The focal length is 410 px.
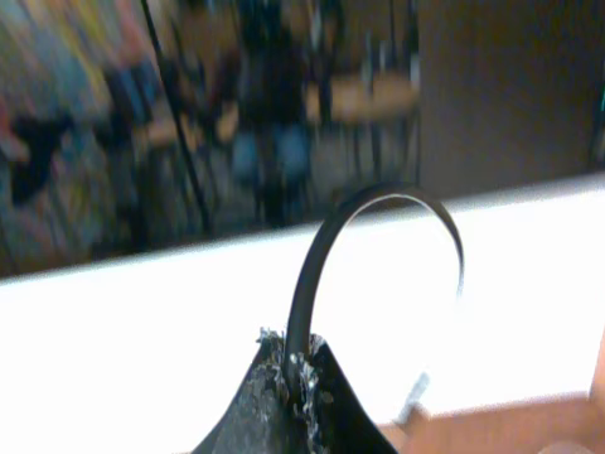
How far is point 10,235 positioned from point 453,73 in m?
0.727

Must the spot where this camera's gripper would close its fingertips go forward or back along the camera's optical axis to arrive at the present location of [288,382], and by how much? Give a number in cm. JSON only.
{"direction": "back", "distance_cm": 1.9}

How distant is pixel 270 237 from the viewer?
0.584m

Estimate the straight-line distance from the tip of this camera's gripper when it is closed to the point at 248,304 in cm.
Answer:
52.9

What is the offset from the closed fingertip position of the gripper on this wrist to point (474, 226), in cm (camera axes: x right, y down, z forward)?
(24.2, -3.5, 47.9)

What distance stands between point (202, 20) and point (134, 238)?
0.351m

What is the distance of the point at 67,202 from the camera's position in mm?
629

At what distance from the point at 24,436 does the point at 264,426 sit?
0.905m

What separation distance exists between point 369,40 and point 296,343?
0.540 metres

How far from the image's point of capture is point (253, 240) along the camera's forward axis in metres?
0.581

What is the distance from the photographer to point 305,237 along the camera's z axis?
1.880ft

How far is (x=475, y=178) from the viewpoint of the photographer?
0.635m

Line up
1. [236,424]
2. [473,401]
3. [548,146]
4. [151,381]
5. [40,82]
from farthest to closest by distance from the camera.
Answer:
1. [473,401]
2. [151,381]
3. [548,146]
4. [40,82]
5. [236,424]

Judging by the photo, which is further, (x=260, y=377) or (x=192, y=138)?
(x=192, y=138)

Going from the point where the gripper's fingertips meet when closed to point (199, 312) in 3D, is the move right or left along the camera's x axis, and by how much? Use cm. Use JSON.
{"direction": "left", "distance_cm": 15.2}

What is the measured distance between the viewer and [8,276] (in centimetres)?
68.5

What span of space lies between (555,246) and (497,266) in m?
0.084

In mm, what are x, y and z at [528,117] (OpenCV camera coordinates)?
(322, -155, 590)

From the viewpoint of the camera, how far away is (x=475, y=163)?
2.044 feet

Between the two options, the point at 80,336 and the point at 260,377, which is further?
the point at 80,336

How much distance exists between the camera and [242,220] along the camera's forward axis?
65.3cm

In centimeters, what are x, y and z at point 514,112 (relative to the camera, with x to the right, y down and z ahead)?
(30.1, -16.2, 58.7)

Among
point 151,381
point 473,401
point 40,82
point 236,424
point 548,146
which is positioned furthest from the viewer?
point 473,401

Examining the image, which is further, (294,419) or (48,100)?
(48,100)

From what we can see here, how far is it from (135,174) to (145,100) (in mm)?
114

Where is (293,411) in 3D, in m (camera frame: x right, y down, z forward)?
(-0.002, 0.030, 0.066)

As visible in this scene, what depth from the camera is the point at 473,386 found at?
2.425 ft
